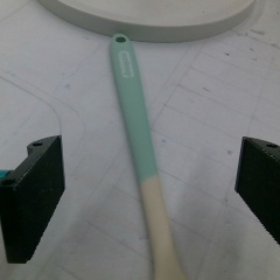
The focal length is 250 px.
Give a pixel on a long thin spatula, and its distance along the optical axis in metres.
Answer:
[139, 140], 0.125 metres

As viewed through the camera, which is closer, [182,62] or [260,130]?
[260,130]

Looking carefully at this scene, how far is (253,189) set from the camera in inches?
3.51

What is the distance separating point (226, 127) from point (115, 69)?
2.85 inches

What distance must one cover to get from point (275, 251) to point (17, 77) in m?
0.158

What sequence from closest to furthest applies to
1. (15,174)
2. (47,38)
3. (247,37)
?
1. (15,174)
2. (47,38)
3. (247,37)

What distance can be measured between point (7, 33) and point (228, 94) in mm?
150

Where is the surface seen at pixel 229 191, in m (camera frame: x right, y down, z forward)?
(0.042, 0.025, 0.122)

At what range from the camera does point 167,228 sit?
0.106 m

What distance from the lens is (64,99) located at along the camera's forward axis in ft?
0.459

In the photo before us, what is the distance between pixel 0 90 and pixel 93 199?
3.31 inches

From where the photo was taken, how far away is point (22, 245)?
0.064 meters

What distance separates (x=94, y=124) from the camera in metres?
0.133

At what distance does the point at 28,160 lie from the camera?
0.074 metres

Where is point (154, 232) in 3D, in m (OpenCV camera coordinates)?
(0.006, 0.038, 0.105)

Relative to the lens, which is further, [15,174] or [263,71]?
[263,71]

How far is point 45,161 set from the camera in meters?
0.079

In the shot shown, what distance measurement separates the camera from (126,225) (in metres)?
0.107
